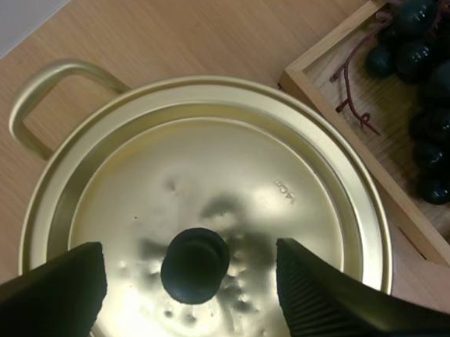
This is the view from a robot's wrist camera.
how wide the single black knob is in inches? Digits only.
Answer: 1.0
Depth reading at the single black knob in inches? Digits only.
Answer: 4.5
